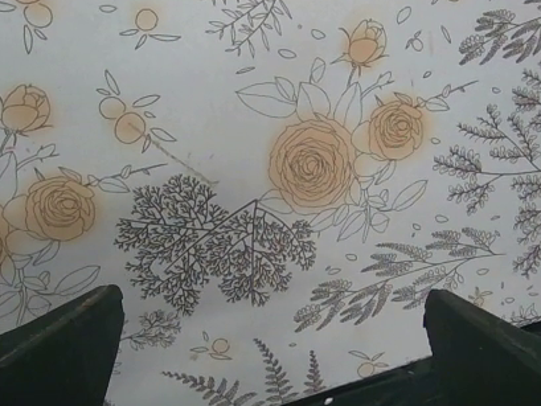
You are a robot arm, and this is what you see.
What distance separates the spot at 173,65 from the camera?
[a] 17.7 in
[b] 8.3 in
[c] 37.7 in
[b] 8.3 in

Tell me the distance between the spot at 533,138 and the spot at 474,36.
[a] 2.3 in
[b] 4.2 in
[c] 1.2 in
[a] 2.3 in

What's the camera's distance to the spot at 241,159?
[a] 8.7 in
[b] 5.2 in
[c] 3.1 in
[a] 8.7 in

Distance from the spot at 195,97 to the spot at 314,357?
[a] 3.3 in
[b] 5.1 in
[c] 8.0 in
[b] 5.1 in

